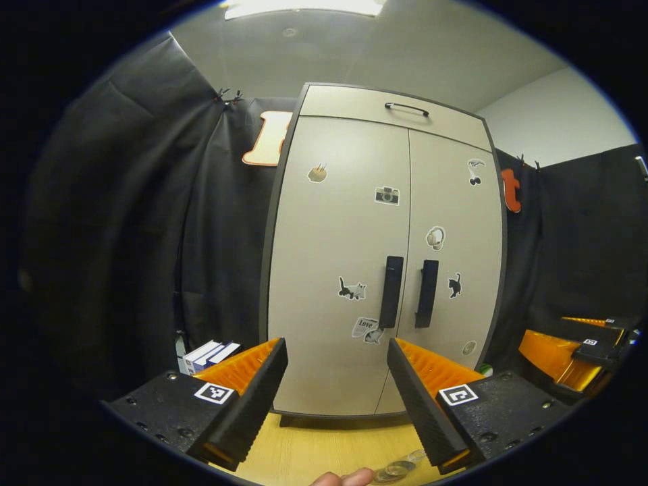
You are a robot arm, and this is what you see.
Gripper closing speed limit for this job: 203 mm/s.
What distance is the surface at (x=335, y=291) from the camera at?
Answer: The surface at (x=335, y=291) is at a depth of 37.3 cm.
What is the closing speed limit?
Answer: 203 mm/s
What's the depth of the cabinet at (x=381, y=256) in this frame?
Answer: The depth of the cabinet at (x=381, y=256) is 37.8 cm.
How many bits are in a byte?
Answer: Eight bits
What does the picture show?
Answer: A wide-angle view of a pale two-door cabinet with black handles, seen past a gripper's black and orange jaws.
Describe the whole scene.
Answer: A tall, pale cabinet with dark edges and black handles stands in front of black curtains. Black and orange gripper jaws reach in from the bottom, and another orange and black gripper part is at the right. Fingertips show at the bottom edge above a light wood-coloured surface.
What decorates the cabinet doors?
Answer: Small stickers, including cats and a camera
